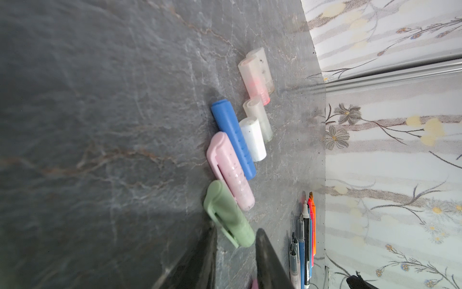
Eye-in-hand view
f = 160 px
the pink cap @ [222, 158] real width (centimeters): 1.6
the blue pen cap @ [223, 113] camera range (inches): 3.7
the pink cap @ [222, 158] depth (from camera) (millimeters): 93
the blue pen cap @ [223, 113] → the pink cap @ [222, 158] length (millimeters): 24
